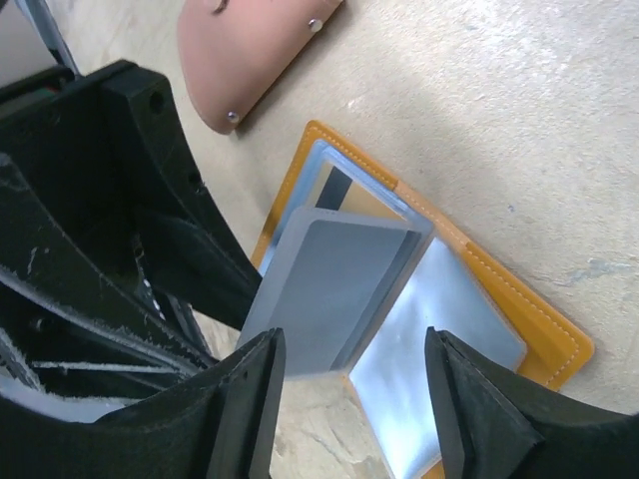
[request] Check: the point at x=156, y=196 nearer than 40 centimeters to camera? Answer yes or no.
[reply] yes
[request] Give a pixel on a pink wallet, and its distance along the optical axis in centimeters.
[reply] x=241, y=49, 22.6 centimeters
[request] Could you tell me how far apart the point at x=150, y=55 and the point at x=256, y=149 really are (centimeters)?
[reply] around 13.9 centimeters
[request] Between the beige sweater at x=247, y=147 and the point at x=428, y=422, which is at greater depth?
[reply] not in this picture
